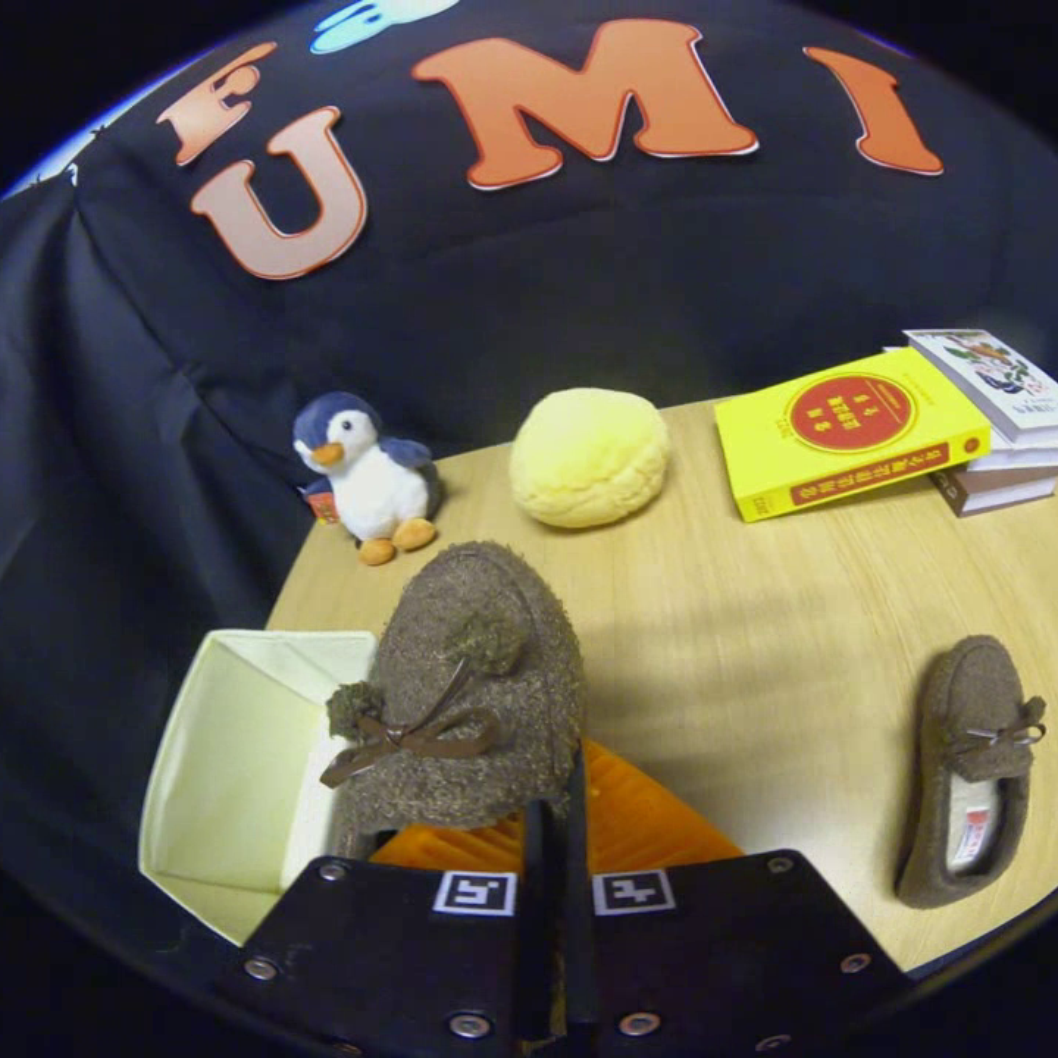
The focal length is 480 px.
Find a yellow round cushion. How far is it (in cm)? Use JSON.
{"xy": [588, 457], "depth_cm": 43.3}
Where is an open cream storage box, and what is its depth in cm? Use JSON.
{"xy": [229, 763], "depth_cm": 28.8}
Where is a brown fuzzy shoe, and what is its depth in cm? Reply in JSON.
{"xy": [470, 692], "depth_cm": 12.1}
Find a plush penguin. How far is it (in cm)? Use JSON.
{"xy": [366, 476], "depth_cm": 52.2}
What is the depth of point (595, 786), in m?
0.11
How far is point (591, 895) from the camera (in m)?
0.06
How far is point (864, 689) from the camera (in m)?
0.30
